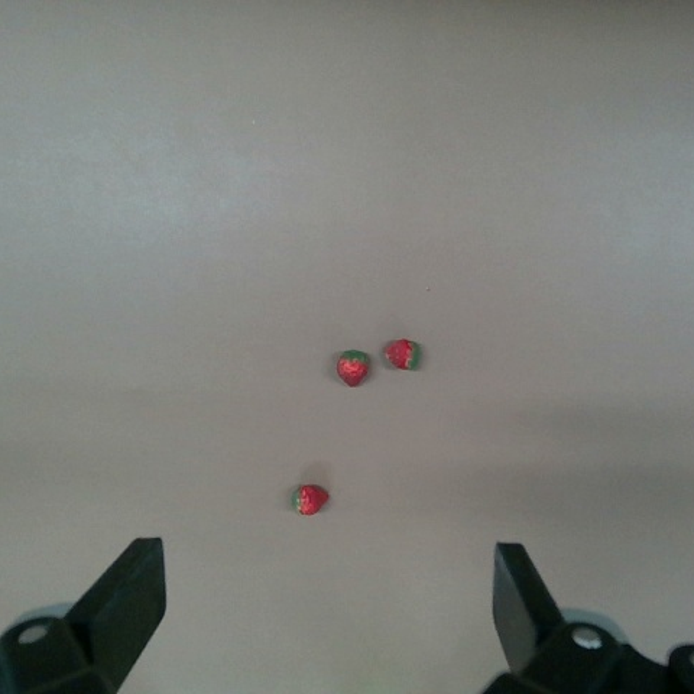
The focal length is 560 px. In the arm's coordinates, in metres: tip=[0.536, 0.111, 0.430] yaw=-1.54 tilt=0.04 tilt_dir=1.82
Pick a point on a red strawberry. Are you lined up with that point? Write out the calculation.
Red strawberry: at (353, 367)
Spot straight below the gripper: (372, 354)
Gap right in the image ≈ -0.019 m
Gap up in the image ≈ -0.010 m
Image right, in the arm's axes = (cos(yaw), sin(yaw)) = (cos(-1.54), sin(-1.54)) = (0.031, -1.000)
Image up, in the arm's axes = (-sin(yaw), cos(yaw)) = (1.000, 0.031)
Move = gap right × image right + gap up × image up = -0.019 × (0.031, -1.000) + (-0.010) × (1.000, 0.031) = (-0.011, 0.019) m
Goal = tip + move = (0.536, 0.111) + (-0.011, 0.019) = (0.525, 0.130) m
Distance to move = √((-0.011)² + 0.019²) = 0.022 m
Lined up (within 0.02 m)? 0.022 ≥ 0.02, so no
